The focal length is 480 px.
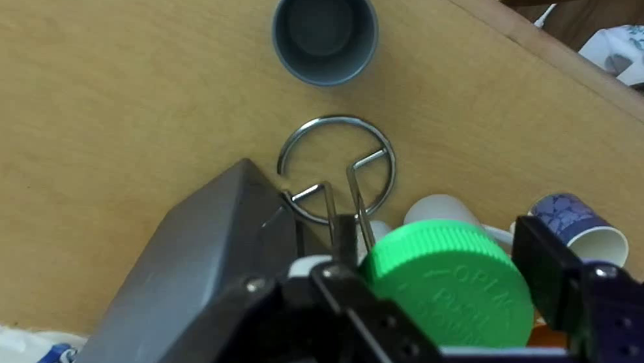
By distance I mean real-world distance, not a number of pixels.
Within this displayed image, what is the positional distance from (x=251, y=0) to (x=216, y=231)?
0.233 meters

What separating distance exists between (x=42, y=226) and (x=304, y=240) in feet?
0.960

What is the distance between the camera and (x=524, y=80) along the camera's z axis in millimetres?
517

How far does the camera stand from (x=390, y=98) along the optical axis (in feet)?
1.699

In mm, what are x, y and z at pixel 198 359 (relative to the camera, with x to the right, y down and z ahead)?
(-23, 34, 92)

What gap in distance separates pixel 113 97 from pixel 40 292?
0.263 m

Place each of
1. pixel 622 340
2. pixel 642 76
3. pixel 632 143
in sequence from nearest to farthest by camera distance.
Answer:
pixel 622 340, pixel 632 143, pixel 642 76

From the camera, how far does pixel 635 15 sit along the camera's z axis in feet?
4.324

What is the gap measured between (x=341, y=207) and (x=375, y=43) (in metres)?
0.223

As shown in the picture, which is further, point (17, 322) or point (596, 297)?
point (17, 322)

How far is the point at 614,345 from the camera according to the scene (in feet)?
0.280

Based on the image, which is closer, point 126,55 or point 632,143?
point 126,55

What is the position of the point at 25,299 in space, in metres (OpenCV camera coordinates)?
(-0.351, 0.140, 0.586)

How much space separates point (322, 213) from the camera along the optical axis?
1.875 feet

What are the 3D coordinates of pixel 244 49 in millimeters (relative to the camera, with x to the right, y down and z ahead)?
(-78, -132, 487)

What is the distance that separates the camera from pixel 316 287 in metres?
0.117

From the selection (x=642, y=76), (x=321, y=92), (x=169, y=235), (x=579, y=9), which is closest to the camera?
(x=169, y=235)

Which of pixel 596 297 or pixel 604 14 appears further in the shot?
pixel 604 14

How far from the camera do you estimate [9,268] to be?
56.8 cm

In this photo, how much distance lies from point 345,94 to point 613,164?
0.341 meters

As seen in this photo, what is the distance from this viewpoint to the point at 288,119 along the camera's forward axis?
1.707 ft

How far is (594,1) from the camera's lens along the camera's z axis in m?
1.295

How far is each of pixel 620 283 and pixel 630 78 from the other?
1265 millimetres
